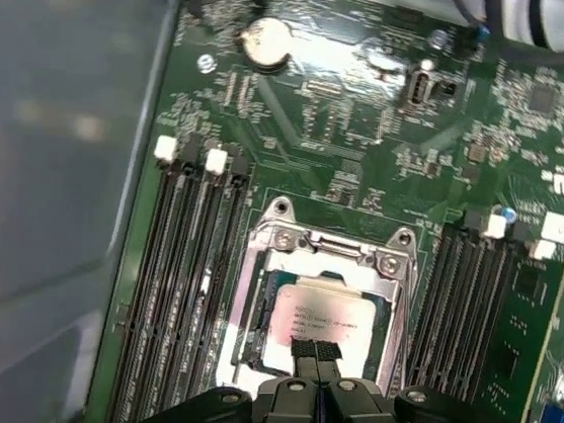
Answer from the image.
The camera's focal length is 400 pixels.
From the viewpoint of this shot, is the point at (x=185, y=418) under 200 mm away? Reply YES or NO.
YES
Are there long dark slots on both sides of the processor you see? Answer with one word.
Yes
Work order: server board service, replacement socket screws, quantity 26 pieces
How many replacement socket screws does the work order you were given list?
The work order lists 26 pieces.
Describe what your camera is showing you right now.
A green circuit board fills most of the view, with a processor in a metal socket frame and banks of long dark slots on both sides of it. A plain grey surface runs along the left, and some cables cross the top right corner. The dark tip of my gripper reaches in from the bottom edge, in front of the processor.
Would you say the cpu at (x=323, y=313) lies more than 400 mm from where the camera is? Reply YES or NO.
NO
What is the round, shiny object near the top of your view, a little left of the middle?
It is a coin cell battery mounted on the circuit board.
